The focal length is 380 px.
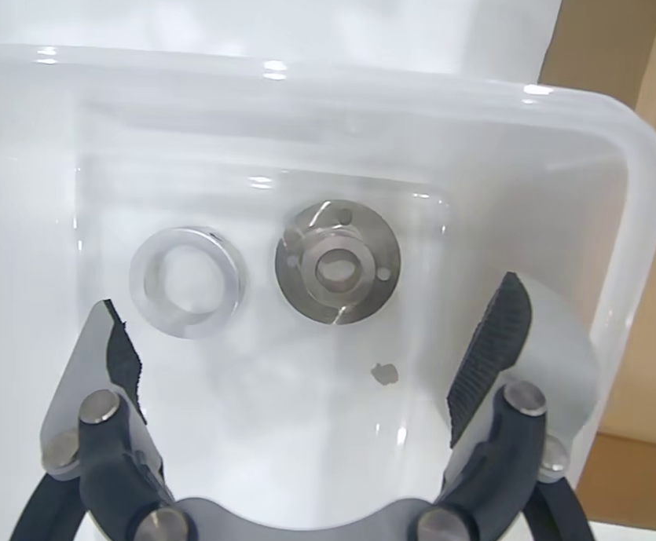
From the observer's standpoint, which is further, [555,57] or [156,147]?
[156,147]

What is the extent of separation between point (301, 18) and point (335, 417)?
7.74 inches

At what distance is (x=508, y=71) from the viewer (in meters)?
0.164

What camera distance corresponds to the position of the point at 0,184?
0.174 m

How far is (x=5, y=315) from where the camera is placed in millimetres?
189

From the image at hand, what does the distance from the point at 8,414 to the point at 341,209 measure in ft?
0.708

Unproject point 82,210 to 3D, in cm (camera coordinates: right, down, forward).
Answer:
(-12.1, -2.8, 17.9)

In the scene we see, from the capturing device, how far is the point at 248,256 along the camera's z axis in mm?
184

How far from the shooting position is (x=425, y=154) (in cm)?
17.1

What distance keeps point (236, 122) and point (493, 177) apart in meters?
0.121

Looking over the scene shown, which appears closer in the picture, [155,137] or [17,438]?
[155,137]

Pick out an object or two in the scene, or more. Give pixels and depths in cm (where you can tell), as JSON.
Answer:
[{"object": "round flanged hub", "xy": [337, 264], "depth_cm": 18.4}, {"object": "plain metal ring", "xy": [188, 285]}]

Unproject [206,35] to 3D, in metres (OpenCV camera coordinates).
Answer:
(-0.055, -0.104, 0.161)

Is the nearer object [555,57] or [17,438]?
[555,57]

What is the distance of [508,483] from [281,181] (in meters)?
0.145

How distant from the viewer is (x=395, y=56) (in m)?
0.163

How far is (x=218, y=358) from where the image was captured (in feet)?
0.644

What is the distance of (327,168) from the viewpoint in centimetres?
17.4
